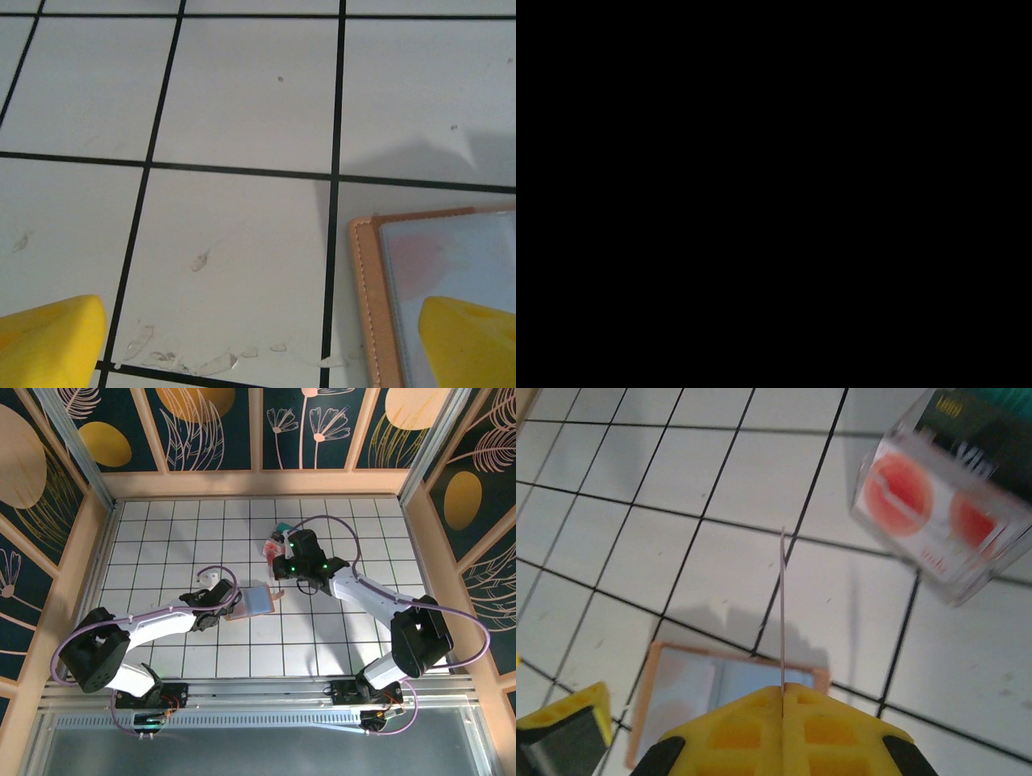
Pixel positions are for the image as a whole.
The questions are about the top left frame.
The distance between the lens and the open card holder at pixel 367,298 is 6 inches.
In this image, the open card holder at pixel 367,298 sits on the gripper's right.
